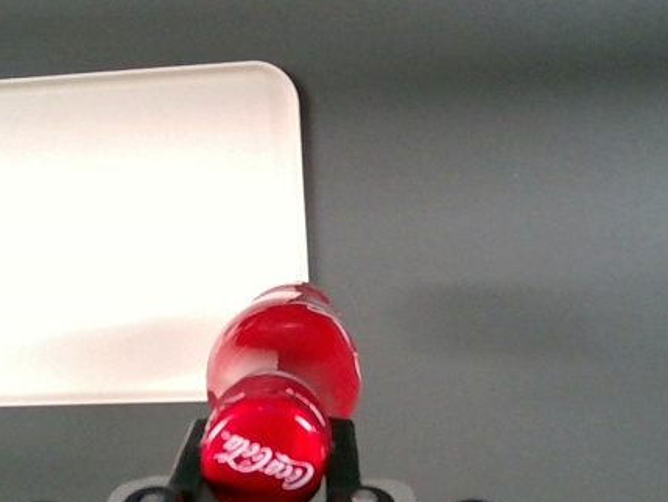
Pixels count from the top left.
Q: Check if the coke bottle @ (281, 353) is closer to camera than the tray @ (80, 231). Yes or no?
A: Yes
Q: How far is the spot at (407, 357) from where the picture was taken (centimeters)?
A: It's about 48.8 centimeters away.
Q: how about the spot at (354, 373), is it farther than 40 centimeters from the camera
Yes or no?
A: No
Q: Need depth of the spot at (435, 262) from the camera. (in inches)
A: I'd estimate 18.9 inches.
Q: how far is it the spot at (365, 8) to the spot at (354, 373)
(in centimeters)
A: My estimate is 35.1 centimeters.
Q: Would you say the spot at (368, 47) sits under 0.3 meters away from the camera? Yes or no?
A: No
